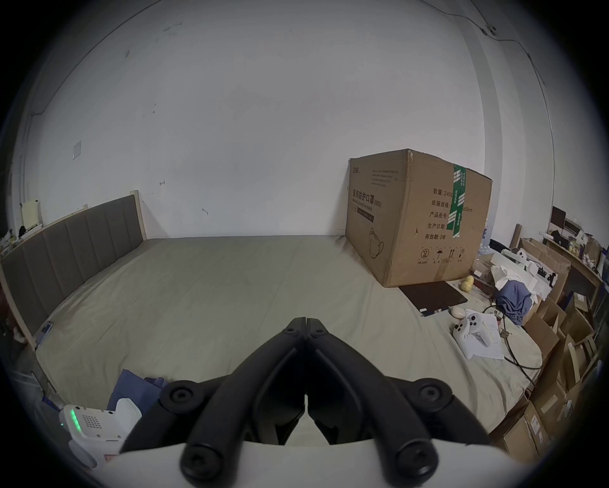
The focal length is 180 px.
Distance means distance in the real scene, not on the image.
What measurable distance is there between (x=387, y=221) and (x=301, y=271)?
38.7cm

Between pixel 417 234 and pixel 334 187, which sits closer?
pixel 417 234

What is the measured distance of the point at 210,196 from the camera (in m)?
1.027

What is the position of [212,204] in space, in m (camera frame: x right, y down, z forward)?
(-0.585, -0.254, 1.049)

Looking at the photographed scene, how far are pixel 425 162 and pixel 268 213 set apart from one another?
895mm

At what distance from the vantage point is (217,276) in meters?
0.656

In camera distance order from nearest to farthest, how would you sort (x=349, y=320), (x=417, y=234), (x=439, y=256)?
1. (x=349, y=320)
2. (x=417, y=234)
3. (x=439, y=256)

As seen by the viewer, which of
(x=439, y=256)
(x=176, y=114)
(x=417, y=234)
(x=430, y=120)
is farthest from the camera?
(x=430, y=120)

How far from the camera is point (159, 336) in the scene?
34.7 cm

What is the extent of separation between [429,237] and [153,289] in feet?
3.477

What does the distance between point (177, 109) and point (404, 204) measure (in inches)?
55.24

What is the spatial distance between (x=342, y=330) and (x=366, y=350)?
86 mm

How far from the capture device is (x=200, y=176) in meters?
0.972

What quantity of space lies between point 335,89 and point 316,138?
0.355m

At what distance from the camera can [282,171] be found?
3.337ft

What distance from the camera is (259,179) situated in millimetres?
1022

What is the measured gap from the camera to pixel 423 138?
0.952 metres

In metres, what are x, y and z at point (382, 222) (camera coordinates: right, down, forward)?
(0.305, -0.084, 0.659)

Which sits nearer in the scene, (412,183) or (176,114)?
(412,183)

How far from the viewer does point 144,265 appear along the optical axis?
680 mm

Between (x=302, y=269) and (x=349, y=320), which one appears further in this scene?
(x=302, y=269)

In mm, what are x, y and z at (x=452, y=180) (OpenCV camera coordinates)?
(531, -229, 479)

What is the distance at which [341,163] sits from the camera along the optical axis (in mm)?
1019
